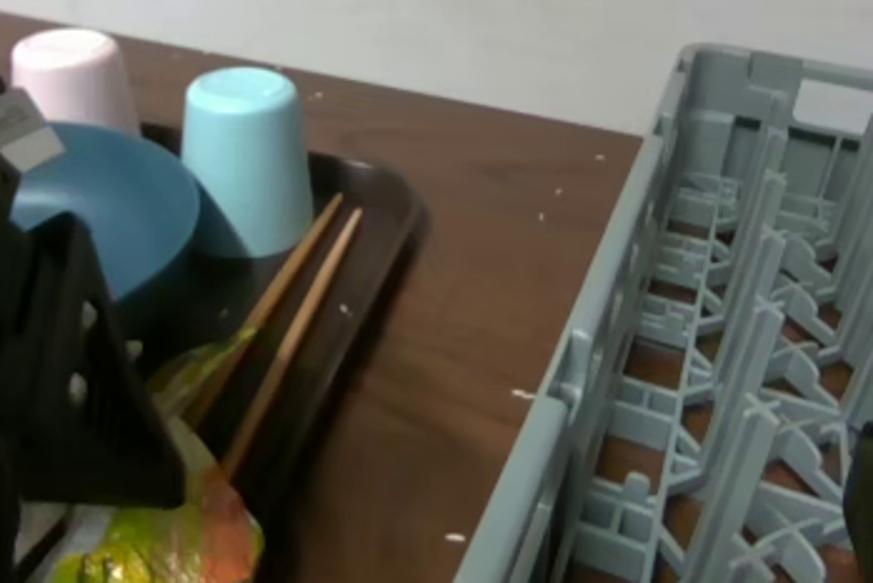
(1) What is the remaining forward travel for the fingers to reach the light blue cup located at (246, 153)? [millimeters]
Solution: It's 308 mm.
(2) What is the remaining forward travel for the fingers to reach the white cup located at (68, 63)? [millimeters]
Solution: It's 357 mm.
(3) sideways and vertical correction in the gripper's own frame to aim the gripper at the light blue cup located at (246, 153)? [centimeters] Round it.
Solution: Shift 10 cm left and 8 cm down.
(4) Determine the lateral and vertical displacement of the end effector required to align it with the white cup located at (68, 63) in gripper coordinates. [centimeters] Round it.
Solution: It's 20 cm left and 4 cm down.
